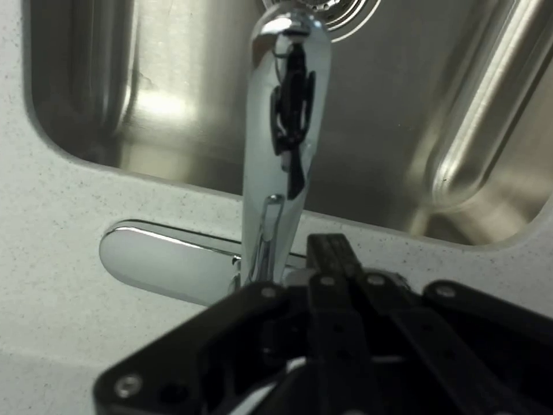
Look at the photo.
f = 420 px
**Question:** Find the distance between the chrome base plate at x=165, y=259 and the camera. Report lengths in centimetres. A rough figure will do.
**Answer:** The camera is 32 cm from the chrome base plate at x=165, y=259.

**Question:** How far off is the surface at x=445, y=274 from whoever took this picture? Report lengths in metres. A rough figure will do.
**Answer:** Its depth is about 0.35 m.

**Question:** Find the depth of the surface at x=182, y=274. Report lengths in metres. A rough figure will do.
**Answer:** I'd say 0.33 m.

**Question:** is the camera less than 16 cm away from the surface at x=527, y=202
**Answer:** no

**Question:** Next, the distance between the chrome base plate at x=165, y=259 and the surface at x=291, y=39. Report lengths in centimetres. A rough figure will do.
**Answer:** ~23 cm

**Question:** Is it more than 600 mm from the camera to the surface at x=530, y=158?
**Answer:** no

